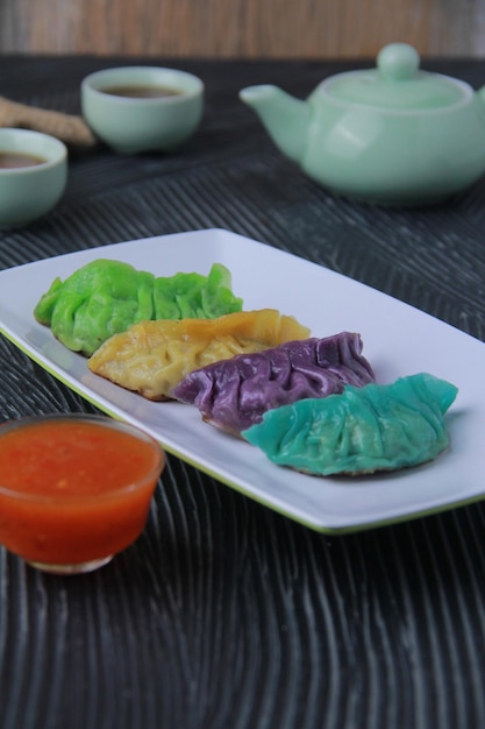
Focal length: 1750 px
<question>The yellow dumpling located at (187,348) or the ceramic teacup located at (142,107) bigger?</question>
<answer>The yellow dumpling is larger.</answer>
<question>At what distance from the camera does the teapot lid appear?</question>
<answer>It's roughly 34.2 inches from the lens.</answer>
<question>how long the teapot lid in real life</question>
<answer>Roughly 2.8 inches.</answer>
